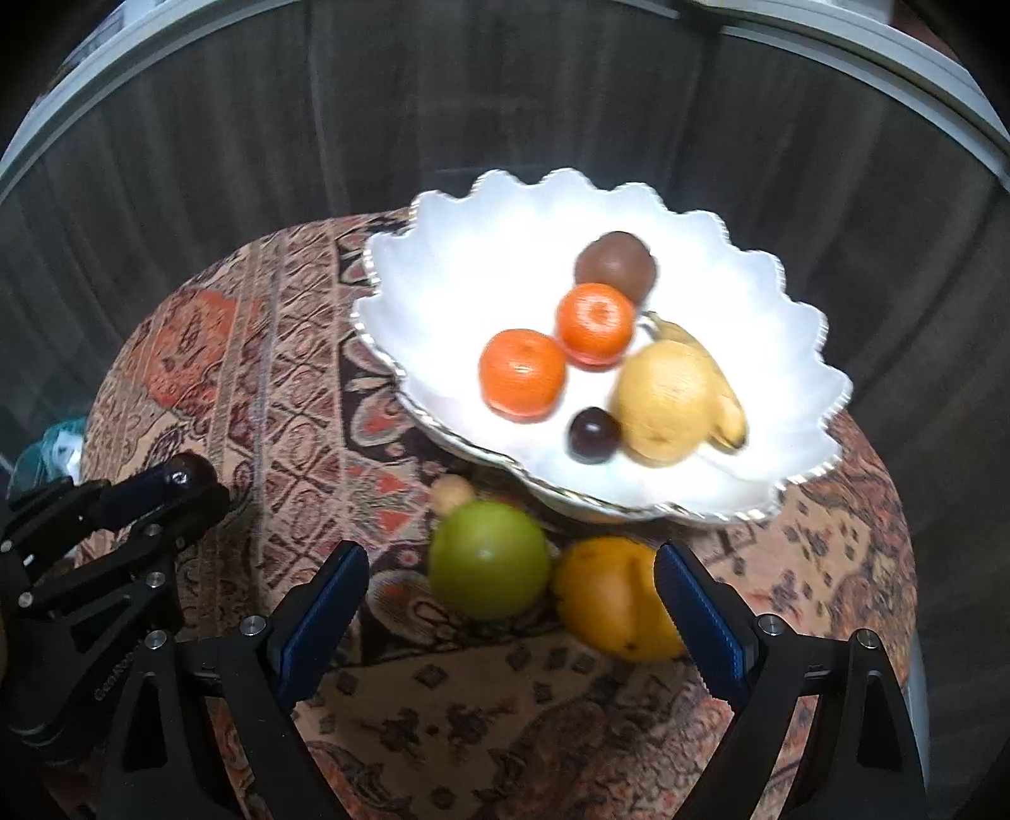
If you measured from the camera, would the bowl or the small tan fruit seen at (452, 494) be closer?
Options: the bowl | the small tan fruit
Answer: the small tan fruit
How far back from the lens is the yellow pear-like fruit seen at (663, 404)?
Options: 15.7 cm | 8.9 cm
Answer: 15.7 cm
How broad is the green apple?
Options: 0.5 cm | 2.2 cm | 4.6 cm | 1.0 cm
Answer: 4.6 cm
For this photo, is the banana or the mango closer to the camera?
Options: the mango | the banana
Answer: the mango
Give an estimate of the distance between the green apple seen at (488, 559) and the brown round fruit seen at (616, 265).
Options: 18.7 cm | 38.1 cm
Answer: 18.7 cm
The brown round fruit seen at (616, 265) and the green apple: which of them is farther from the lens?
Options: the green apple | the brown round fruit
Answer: the brown round fruit
